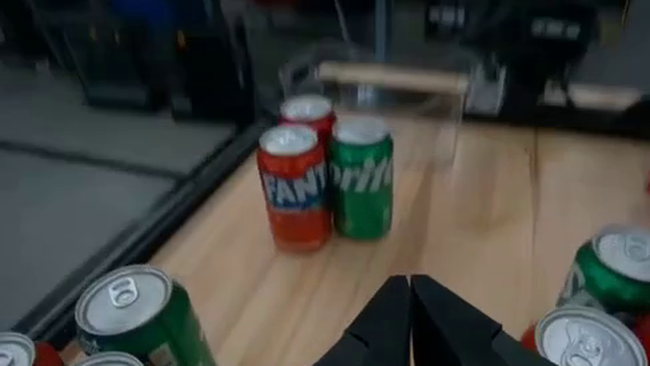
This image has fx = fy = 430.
[request] If a sheet slid horizontally across the camera's lens and covered the red soda can seen at x=290, y=158 before the green can seen at x=136, y=318, which side did it come in from, right or left?
[reply] right
[request] With pixel rows counted downward from the top edge, which has the larger row number, the red soda can seen at x=290, y=158 or the green can seen at x=136, y=318?
[reply] the green can
[request] A gripper sweeps horizontally across the image from the left edge to the right edge. Which does it pass first, the red soda can seen at x=290, y=158 or the green can seen at x=136, y=318?
[reply] the green can
